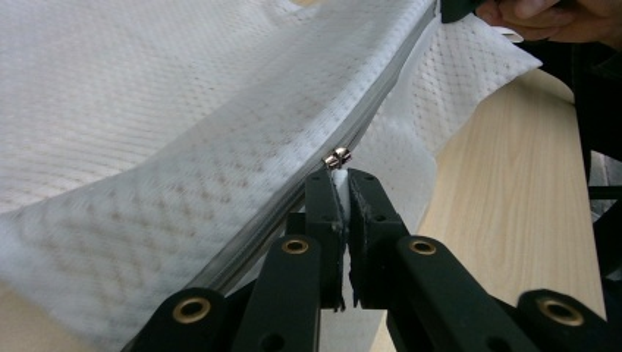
Need depth of point (204, 69) from the camera. Tell me briefly. Answer: Depth: 22.2 cm.
hey which is further back, point (484, 173) or point (159, 132)
Tell me briefly. Answer: Point (484, 173) is the more distant one.
In terms of distance to the camera, which is greater: point (546, 283) or point (43, 150)? Tell me briefly. Answer: Looks like point (546, 283).
So how far away from us is point (550, 239) in this picture? Tell me briefly. Answer: It's about 21.4 cm away.
Point (500, 263) — depth? Tell me briefly. Answer: Point (500, 263) sits about 19.1 cm away.
What distance is there between point (484, 173) and point (500, 263)? Tell me briefly. Answer: The distance is about 7.2 cm.
